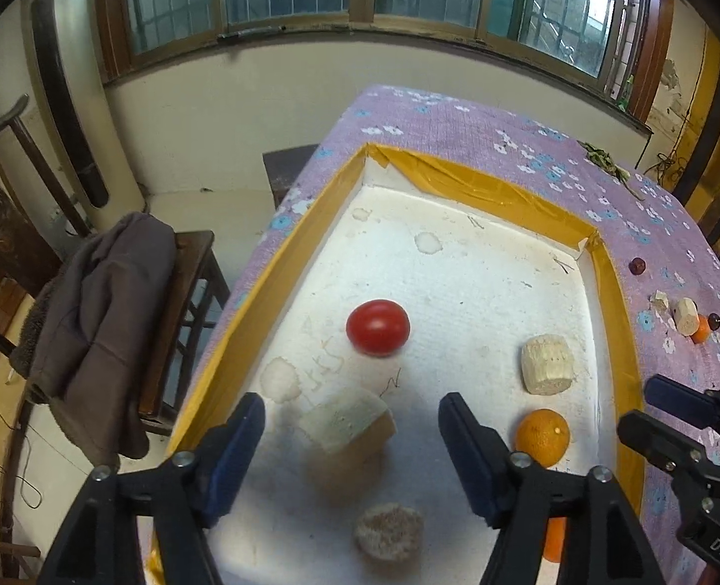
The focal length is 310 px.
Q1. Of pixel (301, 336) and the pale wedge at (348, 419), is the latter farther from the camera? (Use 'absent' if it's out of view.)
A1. no

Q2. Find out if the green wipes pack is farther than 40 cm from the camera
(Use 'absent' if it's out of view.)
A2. absent

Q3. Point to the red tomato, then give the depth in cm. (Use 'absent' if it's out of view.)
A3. (378, 326), 15.0 cm

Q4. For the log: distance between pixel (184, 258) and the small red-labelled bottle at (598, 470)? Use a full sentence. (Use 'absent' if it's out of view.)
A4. absent

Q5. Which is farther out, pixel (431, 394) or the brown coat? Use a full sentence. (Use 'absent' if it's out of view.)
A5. Given pixel (431, 394) and the brown coat, the farther one from the lens is the brown coat.

